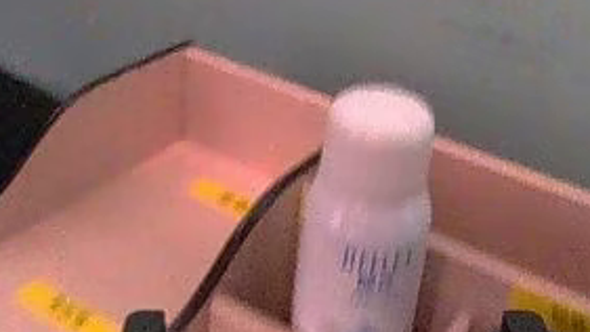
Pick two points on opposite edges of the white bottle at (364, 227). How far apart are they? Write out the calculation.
Physical span ≈ 4.1 cm
Edge pixels: (303, 218), (424, 236)
Span in the image = √((424 − 303)² + (236 − 218)²) = 122 px
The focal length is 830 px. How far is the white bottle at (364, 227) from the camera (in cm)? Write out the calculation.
Distance from the camera = focal length × physical span / span in the image = 830 × 4.1 / 122 = 27.9 cm
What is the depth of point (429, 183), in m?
0.370
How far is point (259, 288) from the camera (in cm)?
33.7
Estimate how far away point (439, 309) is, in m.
0.322
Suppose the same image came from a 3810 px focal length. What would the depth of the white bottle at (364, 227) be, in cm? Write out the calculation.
Distance from the camera = focal length × physical span / span in the image = 3810 × 4.1 / 122 = 128.0 cm
